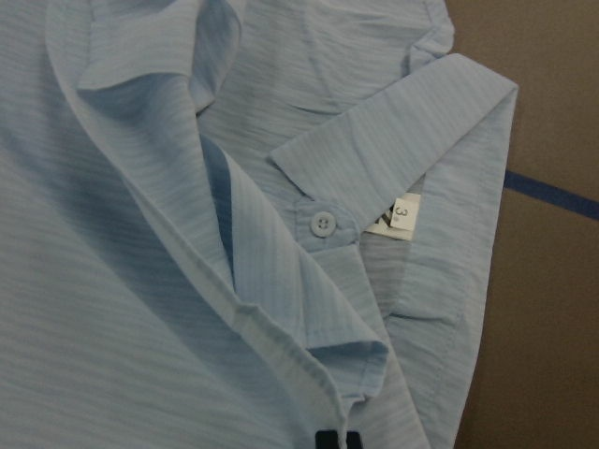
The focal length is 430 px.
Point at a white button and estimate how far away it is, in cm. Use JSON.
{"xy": [323, 224], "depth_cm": 21.1}
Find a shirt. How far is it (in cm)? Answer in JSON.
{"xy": [204, 153], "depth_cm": 21.3}
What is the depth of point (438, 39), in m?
0.24
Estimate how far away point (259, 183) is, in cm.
21.7
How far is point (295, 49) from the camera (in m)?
0.24
